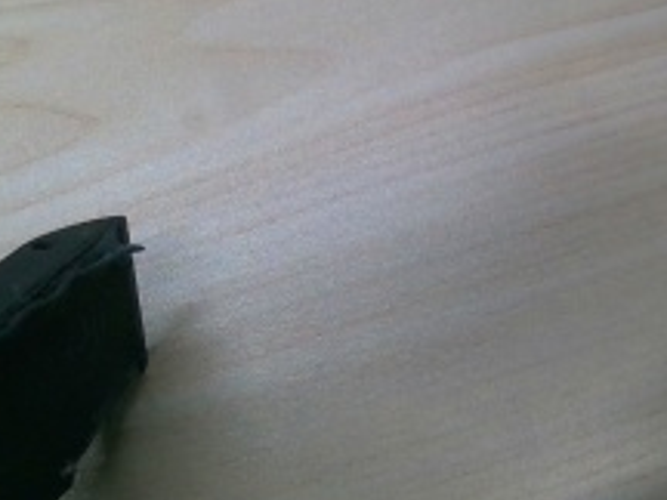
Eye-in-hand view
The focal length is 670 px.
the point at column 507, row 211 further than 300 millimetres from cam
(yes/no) no
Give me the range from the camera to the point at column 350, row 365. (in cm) roughly 9.8 centimetres
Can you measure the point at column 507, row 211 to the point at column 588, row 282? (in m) roughly 0.017 metres
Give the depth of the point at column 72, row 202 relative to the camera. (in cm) roughly 11.3 centimetres
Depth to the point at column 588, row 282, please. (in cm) roughly 9.9 centimetres
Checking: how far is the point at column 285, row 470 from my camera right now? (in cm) roughly 9.4 centimetres
